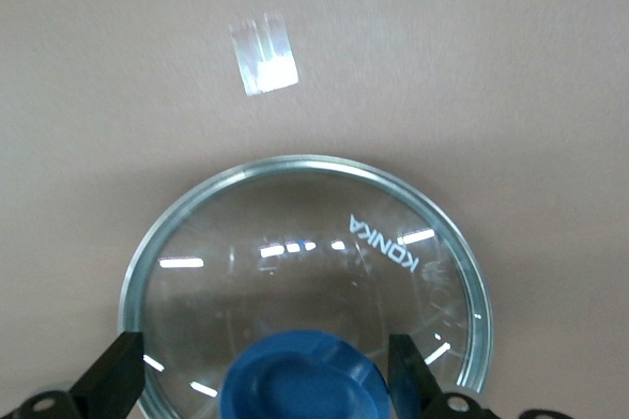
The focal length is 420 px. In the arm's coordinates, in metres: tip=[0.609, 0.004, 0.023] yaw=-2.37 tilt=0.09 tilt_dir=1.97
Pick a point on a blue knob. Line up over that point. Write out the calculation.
Blue knob: at (307, 389)
Going straight down, the gripper lands at: (268, 341)
Offset right in the image ≈ 0.016 m
Offset up in the image ≈ -0.005 m
Image right, in the arm's axes = (cos(yaw), sin(yaw)) = (cos(-2.37), sin(-2.37)) = (-0.717, -0.697)
Image up, in the arm's axes = (-sin(yaw), cos(yaw)) = (0.697, -0.717)
Move = offset right × image right + offset up × image up = 0.016 × (-0.717, -0.697) + (-0.005) × (0.697, -0.717) = (-0.015, -0.008) m
Goal = tip + move = (0.609, 0.004) + (-0.015, -0.008) = (0.594, -0.004) m
Distance to move = √((-0.015)² + (-0.008)²) = 0.017 m
Lined up already (within 0.02 m)? 0.017 < 0.02, so yes
